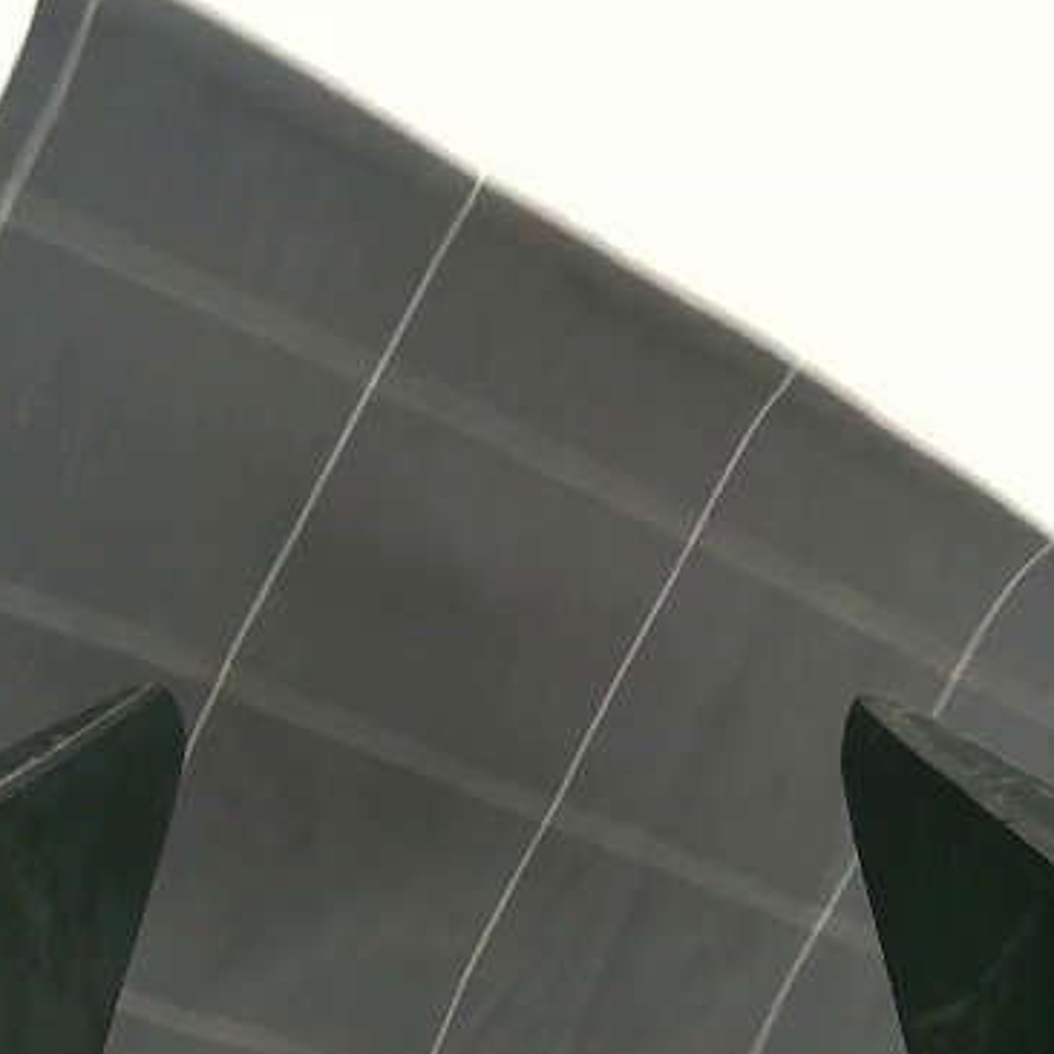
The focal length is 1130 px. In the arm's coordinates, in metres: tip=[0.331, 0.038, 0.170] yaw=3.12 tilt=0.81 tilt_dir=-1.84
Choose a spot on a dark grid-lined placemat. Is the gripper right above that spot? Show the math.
Dark grid-lined placemat: at (516, 580)
Spot straight below the gripper: (384, 589)
Error right in the image ≈ 0.036 m
Error up in the image ≈ 0.003 m
Image right, in the arm's axes = (cos(yaw), sin(yaw)) = (cos(3.12), sin(3.12)) = (-1.000, 0.022)
Image up, in the arm's axes = (-sin(yaw), cos(yaw)) = (-0.022, -1.000)
Move = error right × image right + error up × image up = 0.036 × (-1.000, 0.022) + 0.003 × (-0.022, -1.000) = (-0.036, -0.002) m
Target = tip + move = (0.331, 0.038) + (-0.036, -0.002) = (0.295, 0.036) m
Distance to move = √((-0.036)² + (-0.002)²) = 0.036 m
Lined up (within 0.02 m)? 0.036 ≥ 0.02, so no
